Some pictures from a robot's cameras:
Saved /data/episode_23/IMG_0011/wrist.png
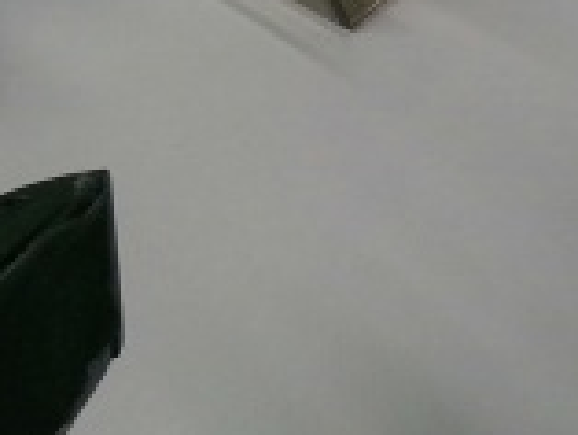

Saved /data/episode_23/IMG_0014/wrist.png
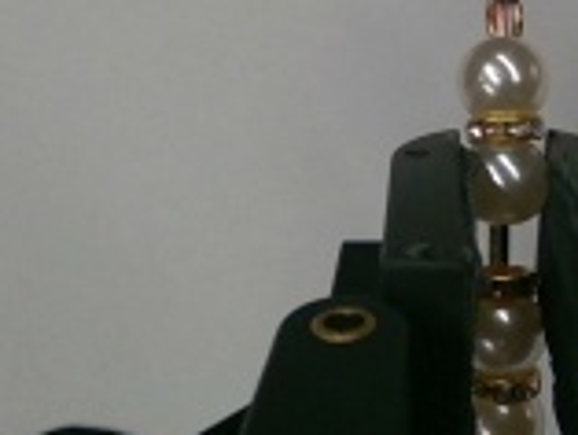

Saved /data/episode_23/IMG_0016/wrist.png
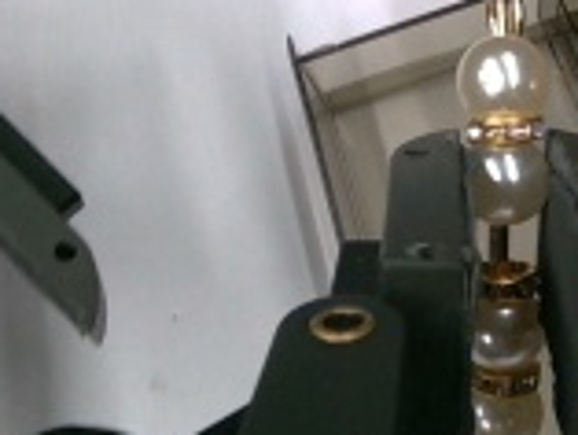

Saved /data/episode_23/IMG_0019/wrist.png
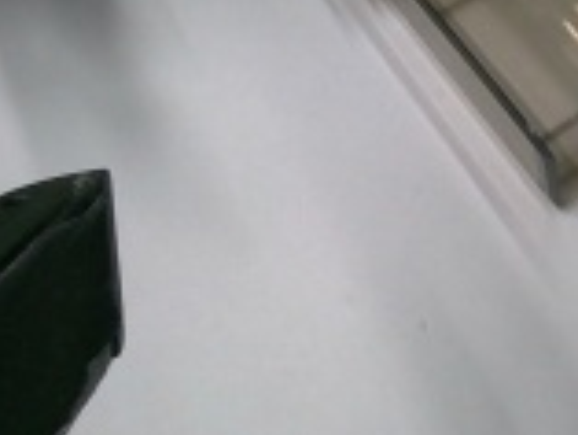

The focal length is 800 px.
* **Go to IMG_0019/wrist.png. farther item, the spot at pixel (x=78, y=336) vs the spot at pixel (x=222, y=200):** the spot at pixel (x=222, y=200)
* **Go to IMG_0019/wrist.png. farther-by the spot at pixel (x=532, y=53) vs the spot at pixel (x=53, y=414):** 15 cm
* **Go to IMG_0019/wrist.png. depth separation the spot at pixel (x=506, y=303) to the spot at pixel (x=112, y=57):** 8 cm
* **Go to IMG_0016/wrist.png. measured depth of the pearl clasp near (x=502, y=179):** 8 cm
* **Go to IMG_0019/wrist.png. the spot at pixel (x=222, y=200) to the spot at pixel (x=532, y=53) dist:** 10 cm
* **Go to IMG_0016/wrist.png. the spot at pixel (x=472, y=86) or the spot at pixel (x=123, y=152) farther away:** the spot at pixel (x=123, y=152)
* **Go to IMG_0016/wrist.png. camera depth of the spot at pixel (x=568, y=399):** 8 cm
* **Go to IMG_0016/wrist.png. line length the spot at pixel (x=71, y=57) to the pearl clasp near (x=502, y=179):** 18 cm
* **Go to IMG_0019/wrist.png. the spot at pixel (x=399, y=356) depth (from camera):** 21 cm
